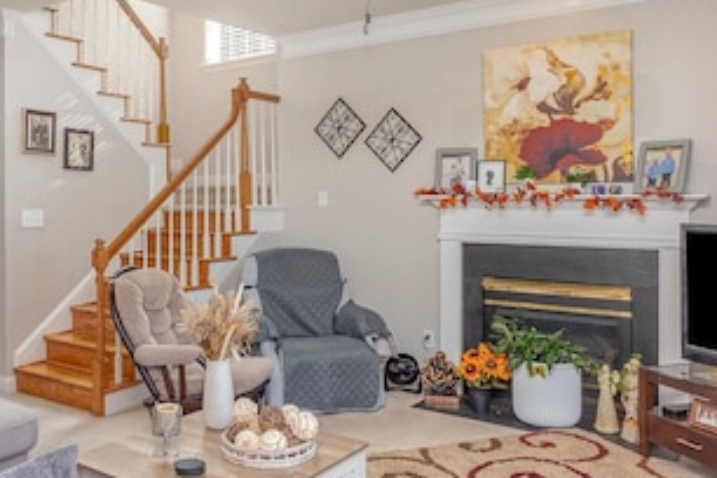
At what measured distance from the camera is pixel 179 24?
6.54m

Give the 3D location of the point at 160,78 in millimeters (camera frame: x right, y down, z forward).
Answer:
(-1831, -1477, 6063)

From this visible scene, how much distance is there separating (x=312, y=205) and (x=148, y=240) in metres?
1.38

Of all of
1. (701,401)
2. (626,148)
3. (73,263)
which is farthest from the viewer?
(73,263)

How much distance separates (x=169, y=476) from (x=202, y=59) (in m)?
4.93

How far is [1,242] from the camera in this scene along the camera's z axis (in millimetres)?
4583

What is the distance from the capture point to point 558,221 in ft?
14.6

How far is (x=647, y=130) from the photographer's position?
14.0ft

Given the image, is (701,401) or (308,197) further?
(308,197)

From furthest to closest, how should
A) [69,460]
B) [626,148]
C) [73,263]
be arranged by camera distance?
[73,263] > [626,148] > [69,460]

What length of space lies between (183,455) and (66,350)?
268 cm

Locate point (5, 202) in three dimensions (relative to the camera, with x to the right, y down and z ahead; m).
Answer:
(-2.49, -0.26, 4.57)

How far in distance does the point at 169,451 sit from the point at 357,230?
10.1ft

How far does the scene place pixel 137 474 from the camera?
2195mm

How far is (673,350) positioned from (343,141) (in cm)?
257

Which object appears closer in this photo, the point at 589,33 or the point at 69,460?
the point at 69,460

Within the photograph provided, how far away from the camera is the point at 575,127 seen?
4.44m

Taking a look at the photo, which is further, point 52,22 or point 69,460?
point 52,22

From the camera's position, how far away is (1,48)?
454 centimetres

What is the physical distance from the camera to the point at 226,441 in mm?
2388

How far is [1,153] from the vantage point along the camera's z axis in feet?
15.0

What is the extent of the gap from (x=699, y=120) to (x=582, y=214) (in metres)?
0.81

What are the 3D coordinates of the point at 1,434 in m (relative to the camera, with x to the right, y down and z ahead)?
(-1.40, 0.76, 2.58)
